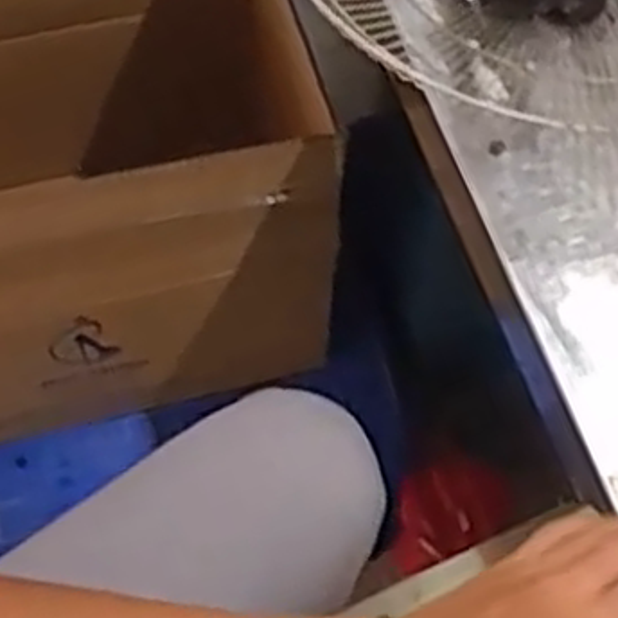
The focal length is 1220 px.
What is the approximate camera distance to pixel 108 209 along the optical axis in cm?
89.6

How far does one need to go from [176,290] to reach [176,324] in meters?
0.060

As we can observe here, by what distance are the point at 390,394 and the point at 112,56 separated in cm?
42.3

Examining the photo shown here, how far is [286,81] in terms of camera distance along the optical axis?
1.199 metres

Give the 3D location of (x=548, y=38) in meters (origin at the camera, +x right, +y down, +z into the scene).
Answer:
(0.150, -0.170, 0.769)

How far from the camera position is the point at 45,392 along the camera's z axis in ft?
3.576

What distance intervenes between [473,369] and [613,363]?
494 millimetres

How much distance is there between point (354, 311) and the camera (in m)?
1.228

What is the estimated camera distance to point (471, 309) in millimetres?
1151

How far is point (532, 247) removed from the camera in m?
0.714

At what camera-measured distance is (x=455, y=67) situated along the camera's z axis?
0.763 metres

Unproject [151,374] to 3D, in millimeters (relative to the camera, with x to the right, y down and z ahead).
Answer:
(-142, 59, 1105)

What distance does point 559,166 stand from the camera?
735mm

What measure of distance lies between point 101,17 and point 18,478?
0.450 metres

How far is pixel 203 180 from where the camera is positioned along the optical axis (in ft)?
2.929

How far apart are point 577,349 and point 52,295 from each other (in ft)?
1.475

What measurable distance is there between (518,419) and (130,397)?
36.6cm

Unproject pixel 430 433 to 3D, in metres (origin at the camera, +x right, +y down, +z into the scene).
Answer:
(0.117, 0.121, 1.192)
